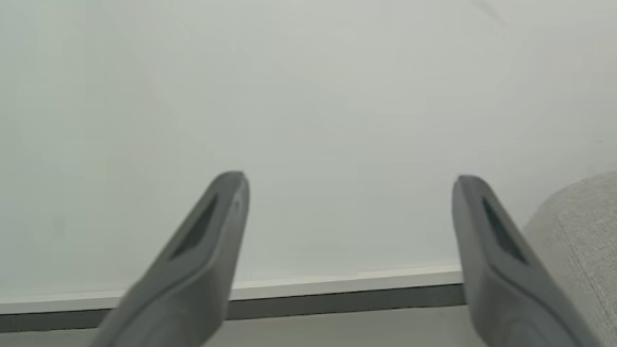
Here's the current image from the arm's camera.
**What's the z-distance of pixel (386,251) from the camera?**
Around 74.5 cm.

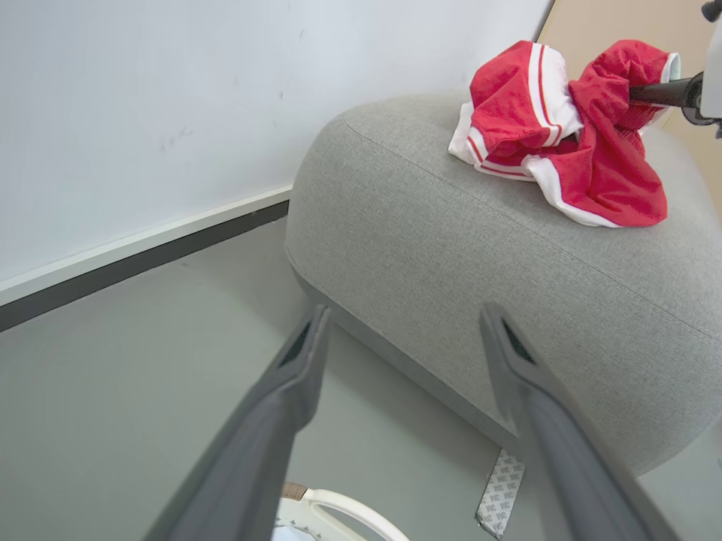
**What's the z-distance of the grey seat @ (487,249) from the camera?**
Around 36.5 cm.

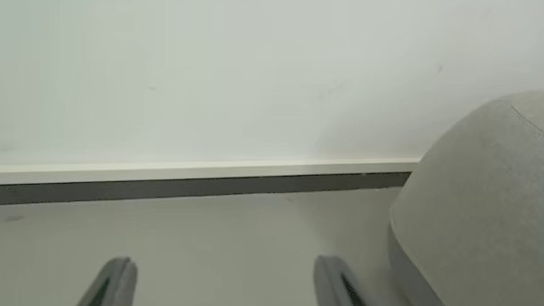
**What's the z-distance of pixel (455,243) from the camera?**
Around 55.5 cm.

